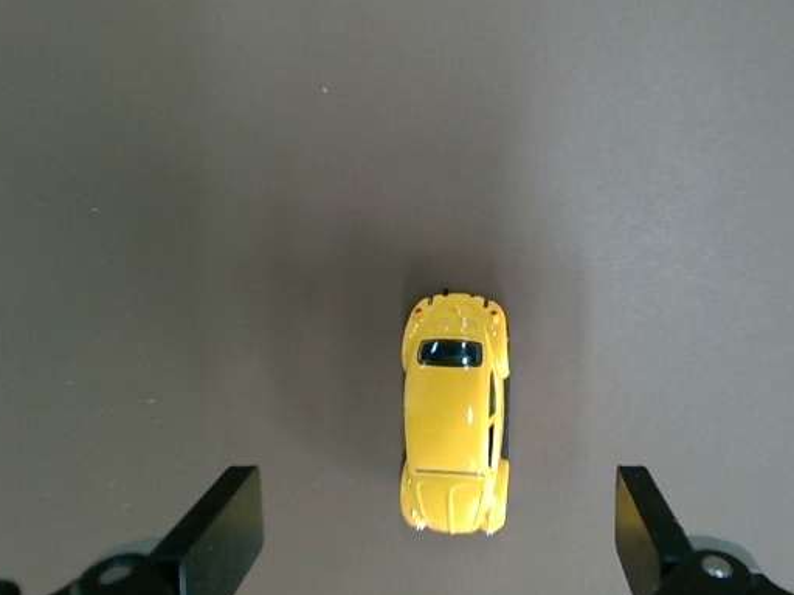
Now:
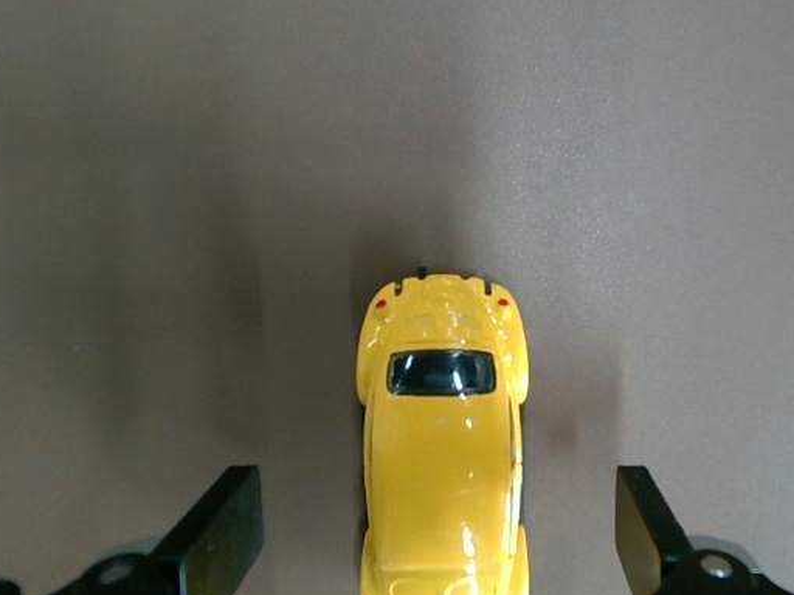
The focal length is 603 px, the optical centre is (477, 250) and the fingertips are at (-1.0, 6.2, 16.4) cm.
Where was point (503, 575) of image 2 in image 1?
[487, 484]
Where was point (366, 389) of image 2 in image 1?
[407, 362]
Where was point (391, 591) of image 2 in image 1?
[418, 489]
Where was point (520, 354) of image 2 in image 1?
[502, 345]
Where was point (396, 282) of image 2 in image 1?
[429, 297]
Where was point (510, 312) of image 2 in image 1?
[498, 318]
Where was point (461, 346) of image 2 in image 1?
[463, 338]
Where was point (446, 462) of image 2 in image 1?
[452, 408]
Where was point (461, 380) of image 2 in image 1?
[464, 359]
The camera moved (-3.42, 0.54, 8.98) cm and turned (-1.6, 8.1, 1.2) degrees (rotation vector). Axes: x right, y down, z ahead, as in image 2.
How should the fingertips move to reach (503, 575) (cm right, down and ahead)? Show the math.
In image 1: (487, 484)
Lens distortion: small
Without the rotation = (487, 484) rotated by (1.6, -8.1, -1.2) degrees = (406, 467)
Shift in y = 467 − 575 = -108 px
Pixels from centre = 467 − 250 = 217 px
Depth = (focal length × move down − pixels from centre × move ahead) / shift = (603 × 0.54 − 217 × 8.98) / (-108) = (325.62 − 1948.66) / (-108) = -1623.04 / (-108) = 15.0 cm
Right of the camera = (x − centre x) × depth / focal length = (503 − 477) × 15.0 / 603 = 0.6 cm
Down from the camera = (y − centre y) × depth / focal length = (575 − 250) × 15.0 / 603 = 8.1 cm
Offset = (right, down, depth) − fingertips = (0.6, 8.1, 15.0) − (-1.0, 6.2, 16.4) = (1.6, 1.9, -1.4) cm
Between the fingers? no
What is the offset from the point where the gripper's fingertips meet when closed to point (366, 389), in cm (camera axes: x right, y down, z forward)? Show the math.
In image 1: (407, 362)
Lens distortion: small
Without the rotation = (407, 362) rotated by (1.6, -8.1, -1.2) degrees = (321, 350)
Shift in x = 321 − 366 = -45 px
Pixels from centre = 321 − 477 = -156 px
Depth = (focal length × move right − pixels from centre × move ahead) / shift = (603 × (-3.42) − (-156) × 8.98) / (-45) = (-2062.26 − (-1400.88)) / (-45) = -661.38 / (-45) = 14.7 cm
Right of the camera = (x − centre x) × depth / focal length = (366 − 477) × 14.7 / 603 = -2.7 cm
Down from the camera = (y − centre y) × depth / focal length = (389 − 250) × 14.7 / 603 = 3.4 cm
Offset = (right, down, depth) − fingertips = (-2.7, 3.4, 14.7) − (-1.0, 6.2, 16.4) = (-1.7, -2.8, -1.7) cm
Between the fingers? no
